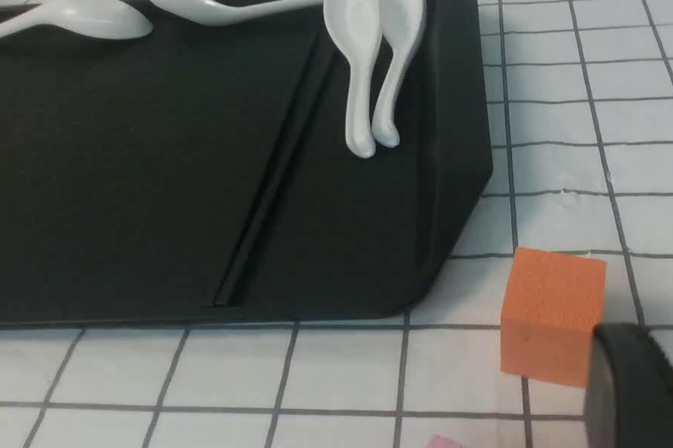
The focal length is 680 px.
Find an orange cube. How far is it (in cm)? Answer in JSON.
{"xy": [553, 311], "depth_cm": 24.2}
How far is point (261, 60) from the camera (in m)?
0.46
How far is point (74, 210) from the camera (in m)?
0.36
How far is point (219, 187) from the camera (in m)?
0.36
